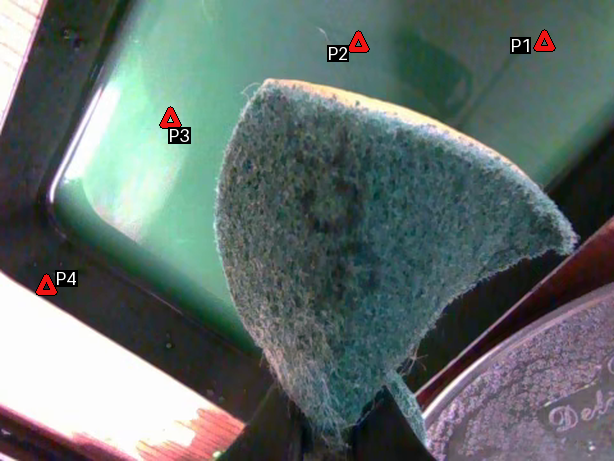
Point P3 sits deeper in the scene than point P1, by 32 millimetres.
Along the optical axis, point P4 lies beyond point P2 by 28 millimetres.
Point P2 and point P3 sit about 84 millimetres from each other.
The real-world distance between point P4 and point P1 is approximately 224 millimetres.
